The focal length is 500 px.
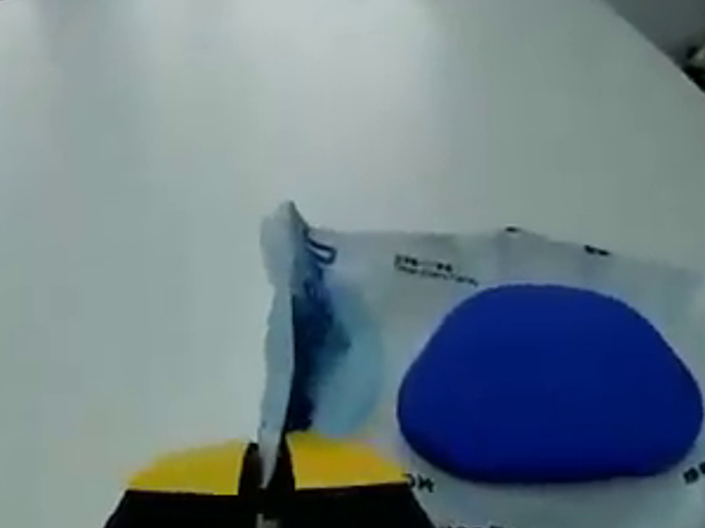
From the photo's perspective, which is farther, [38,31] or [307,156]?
[38,31]

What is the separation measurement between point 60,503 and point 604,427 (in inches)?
6.33

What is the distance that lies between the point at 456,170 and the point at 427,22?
313mm

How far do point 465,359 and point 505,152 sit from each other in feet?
0.559

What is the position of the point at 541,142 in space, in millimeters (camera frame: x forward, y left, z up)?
(297, -122, 73)

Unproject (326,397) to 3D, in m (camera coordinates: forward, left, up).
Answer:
(0.143, 0.007, -0.039)

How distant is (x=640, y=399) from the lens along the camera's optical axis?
0.462ft

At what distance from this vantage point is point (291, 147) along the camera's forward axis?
267 millimetres

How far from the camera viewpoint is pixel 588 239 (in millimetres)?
225

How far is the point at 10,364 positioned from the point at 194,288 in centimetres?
7.6

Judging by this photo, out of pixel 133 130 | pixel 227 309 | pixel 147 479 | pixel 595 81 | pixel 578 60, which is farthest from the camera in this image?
pixel 578 60

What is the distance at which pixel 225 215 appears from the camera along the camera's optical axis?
0.713 feet

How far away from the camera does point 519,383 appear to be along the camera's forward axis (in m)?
0.144

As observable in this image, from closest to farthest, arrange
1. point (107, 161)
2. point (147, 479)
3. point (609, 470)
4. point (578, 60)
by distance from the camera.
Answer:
point (147, 479) → point (609, 470) → point (107, 161) → point (578, 60)

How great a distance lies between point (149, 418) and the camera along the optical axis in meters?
0.140

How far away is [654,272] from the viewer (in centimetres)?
19.1

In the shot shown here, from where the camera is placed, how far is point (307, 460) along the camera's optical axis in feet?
0.316

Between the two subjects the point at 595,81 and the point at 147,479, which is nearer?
the point at 147,479

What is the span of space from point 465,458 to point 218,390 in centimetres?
7.9

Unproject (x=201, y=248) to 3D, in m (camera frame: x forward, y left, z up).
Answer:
(0.200, 0.062, 0.006)

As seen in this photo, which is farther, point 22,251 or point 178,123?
point 178,123

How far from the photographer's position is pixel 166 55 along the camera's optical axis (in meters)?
0.380

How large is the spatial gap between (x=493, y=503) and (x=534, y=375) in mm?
41
